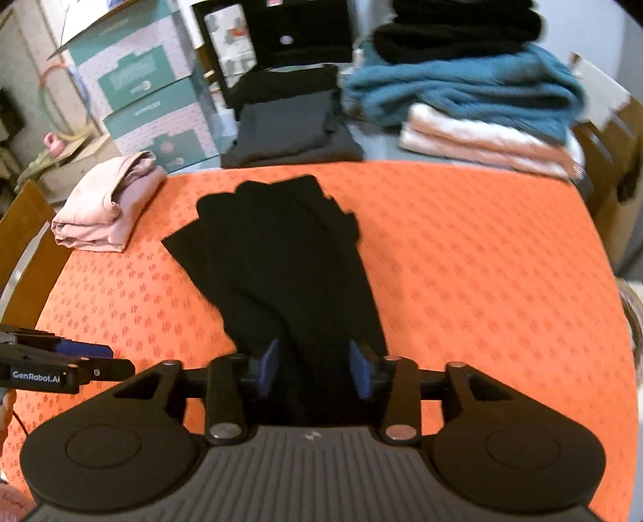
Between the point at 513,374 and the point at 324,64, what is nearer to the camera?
the point at 513,374

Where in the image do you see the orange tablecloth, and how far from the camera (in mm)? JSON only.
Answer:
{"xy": [482, 261], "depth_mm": 267}

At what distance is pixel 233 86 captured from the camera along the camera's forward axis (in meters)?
0.567

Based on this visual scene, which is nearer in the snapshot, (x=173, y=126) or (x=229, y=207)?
(x=229, y=207)

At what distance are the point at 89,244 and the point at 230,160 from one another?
265mm

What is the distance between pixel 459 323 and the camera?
0.781ft

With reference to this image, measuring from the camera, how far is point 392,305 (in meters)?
0.259

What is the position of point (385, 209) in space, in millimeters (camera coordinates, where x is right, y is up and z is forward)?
(78, 71, 324)

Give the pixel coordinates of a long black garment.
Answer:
[289,261]

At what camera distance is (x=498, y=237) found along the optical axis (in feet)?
0.916

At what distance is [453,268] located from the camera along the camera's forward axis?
0.268 m

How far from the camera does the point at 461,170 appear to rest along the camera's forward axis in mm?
345

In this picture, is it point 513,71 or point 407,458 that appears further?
point 513,71

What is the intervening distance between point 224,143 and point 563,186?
55.0 centimetres

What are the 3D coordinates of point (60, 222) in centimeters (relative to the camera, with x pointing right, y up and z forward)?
(-41.5, 8.3, 34.9)

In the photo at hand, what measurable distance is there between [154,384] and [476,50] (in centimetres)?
44.4

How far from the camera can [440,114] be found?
313 millimetres

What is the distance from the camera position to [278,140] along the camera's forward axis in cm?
38.5

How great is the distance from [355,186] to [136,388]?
1.086 feet
